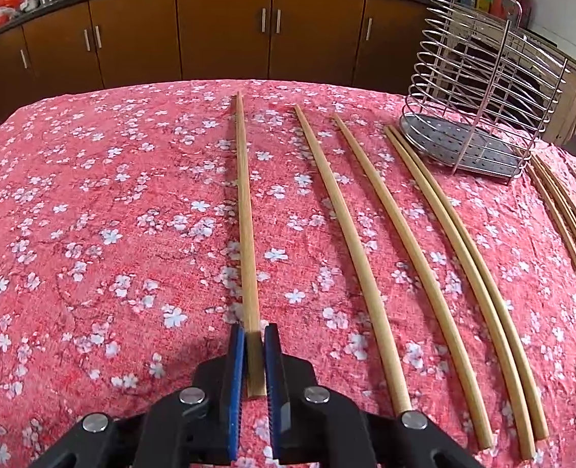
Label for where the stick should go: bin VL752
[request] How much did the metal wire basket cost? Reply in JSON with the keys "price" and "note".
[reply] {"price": null, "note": "The photo can't show what the basket cost."}
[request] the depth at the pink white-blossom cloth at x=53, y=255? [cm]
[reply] 14.0 centimeters.
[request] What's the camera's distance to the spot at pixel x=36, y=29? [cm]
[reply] 81.9 centimeters.
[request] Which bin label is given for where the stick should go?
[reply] The stick should go to bin VL752.
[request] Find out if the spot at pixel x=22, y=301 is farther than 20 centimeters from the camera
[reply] No.
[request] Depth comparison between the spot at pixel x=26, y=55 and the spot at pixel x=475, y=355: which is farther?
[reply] The spot at pixel x=26, y=55.
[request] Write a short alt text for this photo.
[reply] A black two-fingered gripper is positioned at the near end of a wooden stick, with more sticks and a wire basket nearby.
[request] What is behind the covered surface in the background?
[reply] There are brown wooden cabinets with metal handles behind it.
